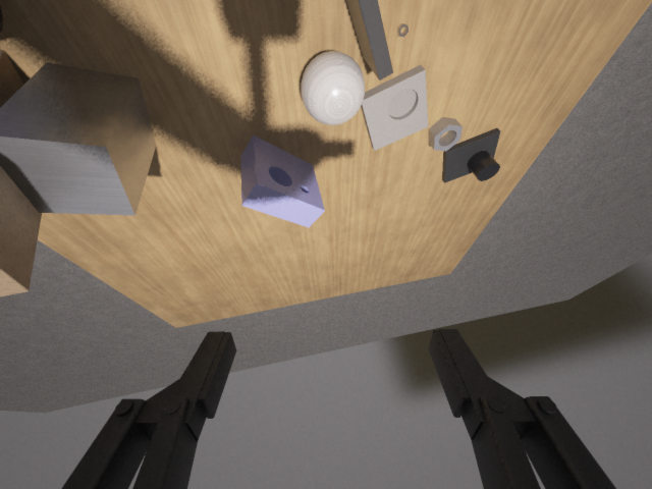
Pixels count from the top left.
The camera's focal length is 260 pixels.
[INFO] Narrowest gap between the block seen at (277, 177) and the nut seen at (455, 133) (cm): 17.3
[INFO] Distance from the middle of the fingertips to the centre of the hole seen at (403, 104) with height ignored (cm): 15.7
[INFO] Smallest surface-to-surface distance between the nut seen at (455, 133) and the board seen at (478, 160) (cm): 1.5
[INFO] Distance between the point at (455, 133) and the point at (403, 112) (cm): 8.9
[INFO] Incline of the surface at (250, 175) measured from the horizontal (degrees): 90
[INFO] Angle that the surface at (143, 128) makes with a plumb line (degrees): 0
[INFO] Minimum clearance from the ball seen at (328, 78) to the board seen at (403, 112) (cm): 1.6
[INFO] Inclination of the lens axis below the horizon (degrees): 35
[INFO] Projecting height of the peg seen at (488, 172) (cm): 3.2
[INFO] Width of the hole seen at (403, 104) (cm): 3.8
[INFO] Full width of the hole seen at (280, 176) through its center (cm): 3.2
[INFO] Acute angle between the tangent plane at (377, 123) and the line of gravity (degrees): 90
